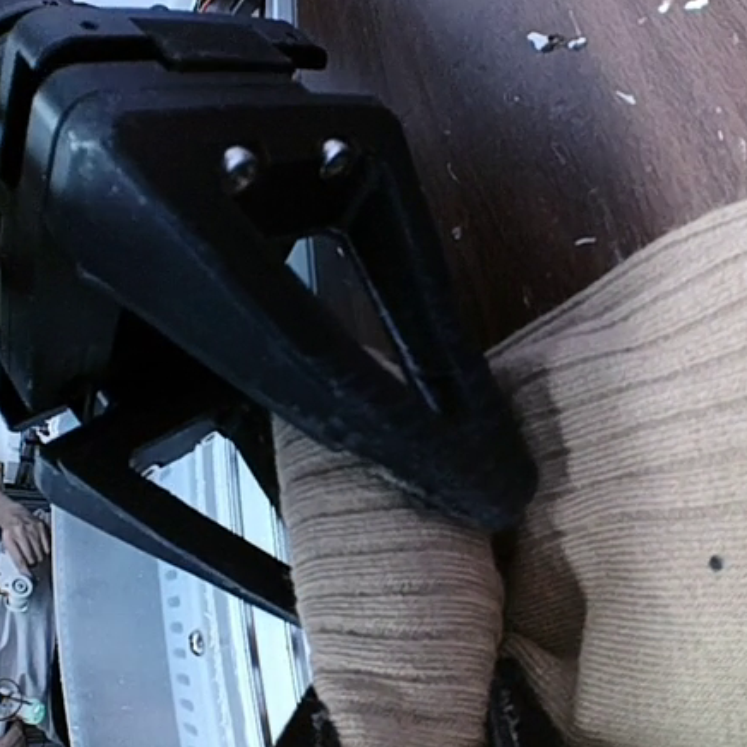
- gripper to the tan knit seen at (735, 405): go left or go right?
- right
